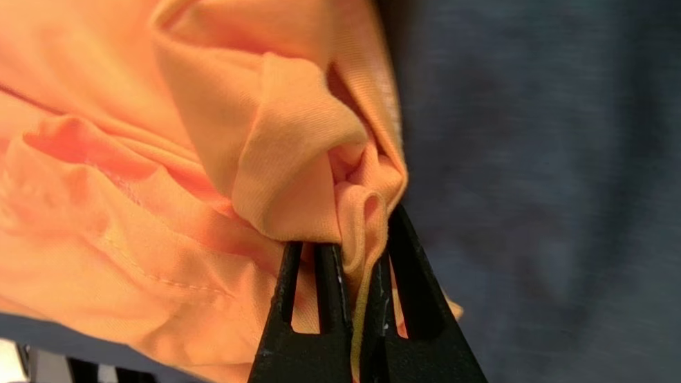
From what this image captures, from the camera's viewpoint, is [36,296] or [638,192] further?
[36,296]

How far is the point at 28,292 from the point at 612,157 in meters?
0.20

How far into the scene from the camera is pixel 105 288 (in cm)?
15.7

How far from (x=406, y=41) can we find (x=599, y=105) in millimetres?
47

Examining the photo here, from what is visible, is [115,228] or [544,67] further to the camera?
[115,228]

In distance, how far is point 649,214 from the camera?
114 millimetres

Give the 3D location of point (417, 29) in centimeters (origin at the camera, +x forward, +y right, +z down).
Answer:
(11.2, 1.8, -3.9)

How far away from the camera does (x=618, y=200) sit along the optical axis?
0.12m

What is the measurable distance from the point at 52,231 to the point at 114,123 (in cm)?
5.1

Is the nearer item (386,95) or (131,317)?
(386,95)

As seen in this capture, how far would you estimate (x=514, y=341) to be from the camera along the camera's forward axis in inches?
5.20

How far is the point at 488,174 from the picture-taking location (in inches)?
4.66

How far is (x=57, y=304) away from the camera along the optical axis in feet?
0.53

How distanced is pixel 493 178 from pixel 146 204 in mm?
111

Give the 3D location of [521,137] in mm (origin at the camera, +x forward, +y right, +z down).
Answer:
(114, 44, -13)

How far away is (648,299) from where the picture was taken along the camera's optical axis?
4.76 inches

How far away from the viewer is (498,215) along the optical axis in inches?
4.76

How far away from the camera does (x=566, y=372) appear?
0.435 feet

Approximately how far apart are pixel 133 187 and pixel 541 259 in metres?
0.13

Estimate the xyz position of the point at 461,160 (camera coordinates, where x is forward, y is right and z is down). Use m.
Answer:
(0.119, 0.031, -0.008)
